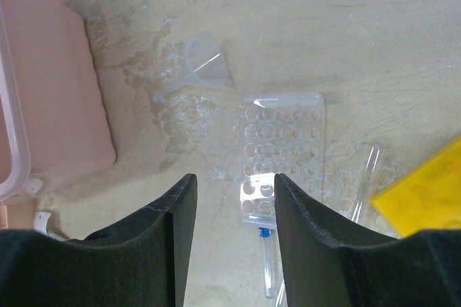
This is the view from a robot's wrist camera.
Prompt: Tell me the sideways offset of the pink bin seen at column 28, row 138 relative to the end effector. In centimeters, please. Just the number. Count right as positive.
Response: -20.6

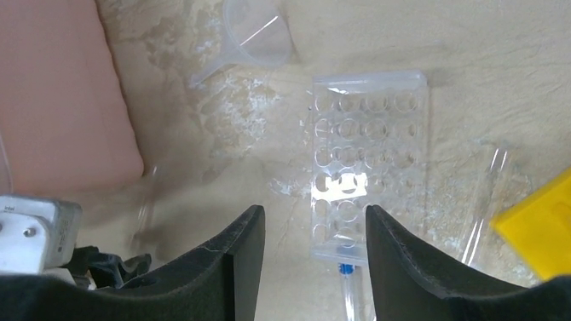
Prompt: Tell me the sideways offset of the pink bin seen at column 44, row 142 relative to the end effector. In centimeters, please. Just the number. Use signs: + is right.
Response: -21.1

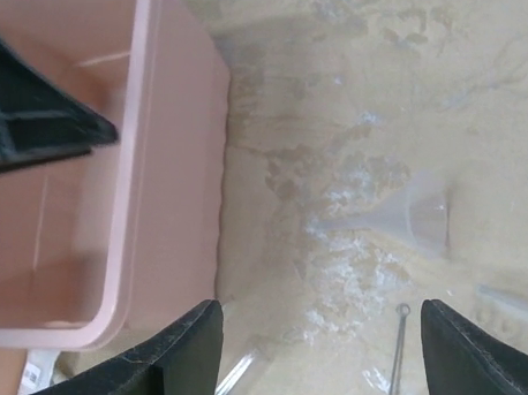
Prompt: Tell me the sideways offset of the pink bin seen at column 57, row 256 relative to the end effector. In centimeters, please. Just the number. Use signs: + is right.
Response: -25.9

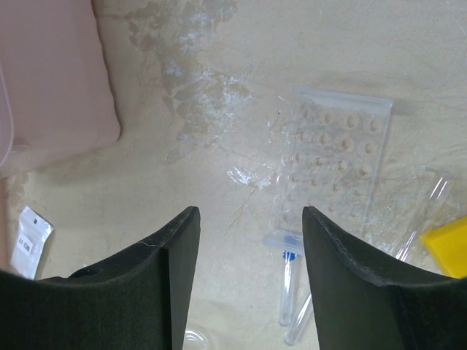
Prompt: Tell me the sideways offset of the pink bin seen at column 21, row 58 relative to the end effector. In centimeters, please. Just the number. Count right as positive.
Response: -18.1

